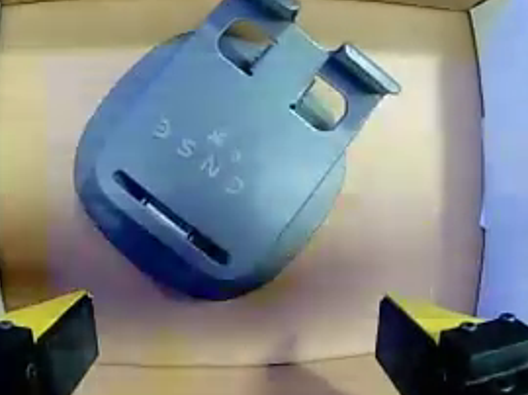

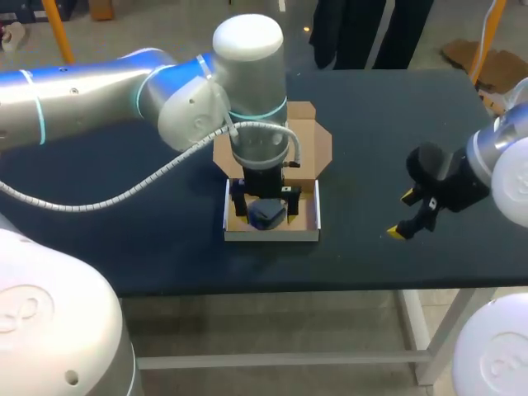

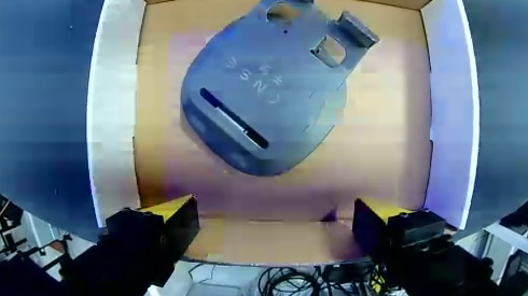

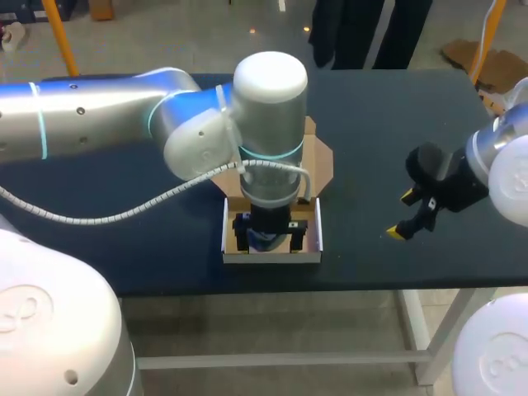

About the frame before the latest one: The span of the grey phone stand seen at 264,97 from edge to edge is 69 millimetres.
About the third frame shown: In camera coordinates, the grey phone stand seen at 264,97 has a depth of 99 millimetres.
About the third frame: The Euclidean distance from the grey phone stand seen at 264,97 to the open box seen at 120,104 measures 86 millimetres.
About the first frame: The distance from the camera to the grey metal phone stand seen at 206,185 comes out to 112 millimetres.
